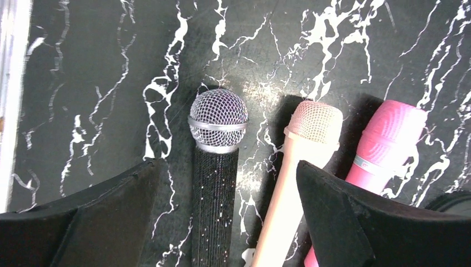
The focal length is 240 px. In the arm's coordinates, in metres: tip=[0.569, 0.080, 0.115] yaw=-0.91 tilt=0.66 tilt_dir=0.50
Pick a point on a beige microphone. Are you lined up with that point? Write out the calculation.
Beige microphone: at (312, 129)
Going straight down, the gripper lands at: (221, 145)
Error right in the image ≈ 0.077 m
Error up in the image ≈ 0.011 m
Image right, in the arm's axes = (cos(yaw), sin(yaw)) = (cos(-0.91), sin(-0.91)) = (0.614, -0.790)
Image up, in the arm's axes = (-sin(yaw), cos(yaw)) = (0.790, 0.614)
Move = error right × image right + error up × image up = 0.077 × (0.614, -0.790) + 0.011 × (0.790, 0.614) = (0.056, -0.054) m
New position = tip + move = (0.569, 0.080) + (0.056, -0.054) = (0.625, 0.026) m
Distance to move = √(0.056² + (-0.054)²) = 0.078 m
Lined up (within 0.02 m)? 0.078 ≥ 0.02, so no
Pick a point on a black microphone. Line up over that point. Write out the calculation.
Black microphone: at (218, 118)
Going straight down, the gripper lands at: (221, 145)
Error right in the image ≈ -0.002 m
Error up in the image ≈ 0.023 m
Image right, in the arm's axes = (cos(yaw), sin(yaw)) = (cos(-0.91), sin(-0.91)) = (0.614, -0.790)
Image up, in the arm's axes = (-sin(yaw), cos(yaw)) = (0.790, 0.614)
Move = error right × image right + error up × image up = -0.002 × (0.614, -0.790) + 0.023 × (0.790, 0.614) = (0.017, 0.016) m
New position = tip + move = (0.569, 0.080) + (0.017, 0.016) = (0.586, 0.096) m
Distance to move = √(0.017² + 0.016²) = 0.023 m
Already lined up (within 0.02 m)? 0.023 ≥ 0.02, so no
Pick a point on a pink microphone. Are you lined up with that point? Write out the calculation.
Pink microphone: at (396, 124)
Going straight down, the gripper lands at: (221, 145)
Error right in the image ≈ 0.157 m
Error up in the image ≈ 0.012 m
Image right, in the arm's axes = (cos(yaw), sin(yaw)) = (cos(-0.91), sin(-0.91)) = (0.614, -0.790)
Image up, in the arm's axes = (-sin(yaw), cos(yaw)) = (0.790, 0.614)
Move = error right × image right + error up × image up = 0.157 × (0.614, -0.790) + 0.012 × (0.790, 0.614) = (0.106, -0.117) m
New position = tip + move = (0.569, 0.080) + (0.106, -0.117) = (0.675, -0.037) m
Distance to move = √(0.106² + (-0.117)²) = 0.158 m
Lined up (within 0.02 m)? 0.158 ≥ 0.02, so no
